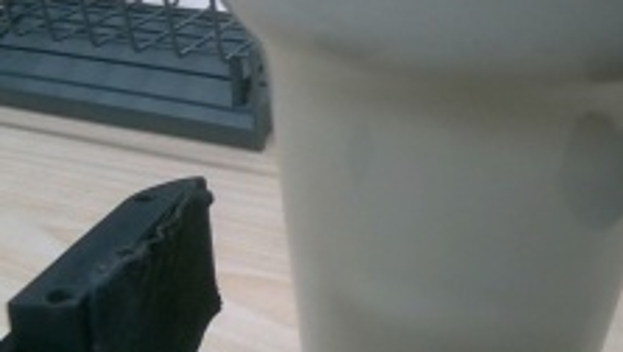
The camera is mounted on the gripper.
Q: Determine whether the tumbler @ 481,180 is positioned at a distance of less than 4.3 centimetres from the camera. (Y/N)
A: N
